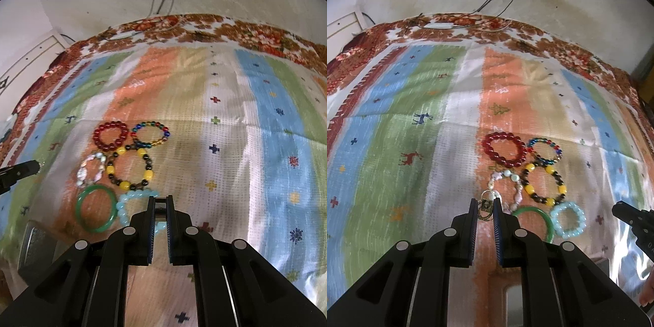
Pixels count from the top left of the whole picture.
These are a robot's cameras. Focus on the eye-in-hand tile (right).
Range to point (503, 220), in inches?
~3 inches
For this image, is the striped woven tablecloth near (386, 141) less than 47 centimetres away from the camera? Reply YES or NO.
YES
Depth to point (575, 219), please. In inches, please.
~8 inches
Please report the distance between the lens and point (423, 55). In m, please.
~0.37 metres
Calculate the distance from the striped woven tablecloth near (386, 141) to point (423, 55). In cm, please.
~35 centimetres
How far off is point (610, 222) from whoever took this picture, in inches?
~9 inches
